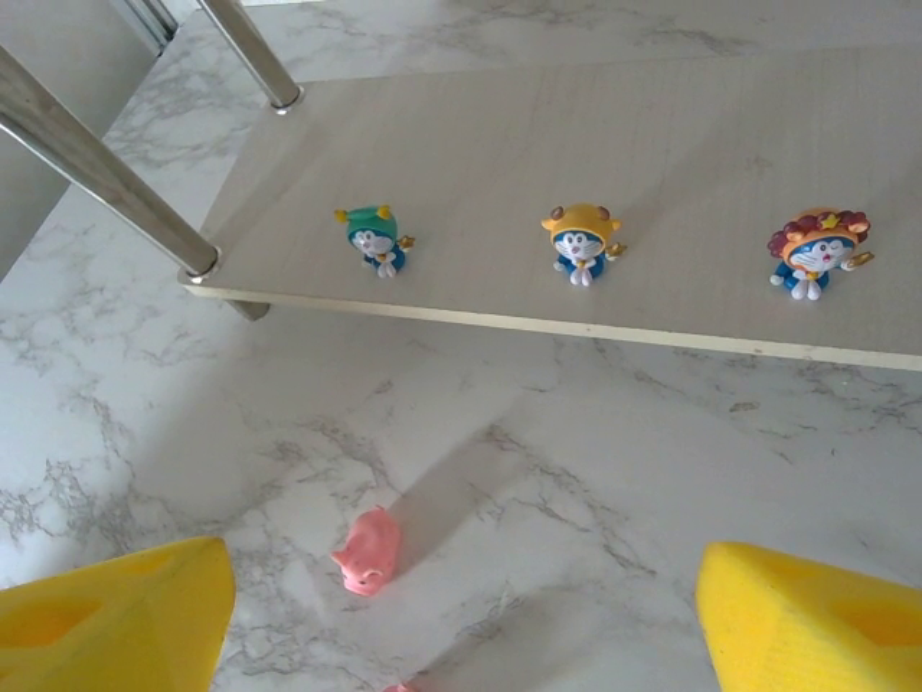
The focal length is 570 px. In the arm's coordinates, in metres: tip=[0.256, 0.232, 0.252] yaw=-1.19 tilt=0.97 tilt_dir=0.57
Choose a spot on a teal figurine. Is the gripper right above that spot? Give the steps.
Teal figurine: at (378, 238)
Spot straight below the gripper: (591, 637)
Offset right in the image ≈ -0.089 m
Offset up in the image ≈ 0.199 m
Image right, in the arm's axes = (cos(yaw), sin(yaw)) = (cos(-1.19), sin(-1.19)) = (0.372, -0.928)
Image up, in the arm's axes = (-sin(yaw), cos(yaw)) = (0.928, 0.372)
Move = offset right × image right + offset up × image up = -0.089 × (0.372, -0.928) + 0.199 × (0.928, 0.372) = (0.152, 0.157) m
New position = tip + move = (0.256, 0.232) + (0.152, 0.157) = (0.408, 0.389) m
Distance to move = √(0.152² + 0.157²) = 0.219 m
Lined up (within 0.02 m)? 0.219 ≥ 0.02, so no
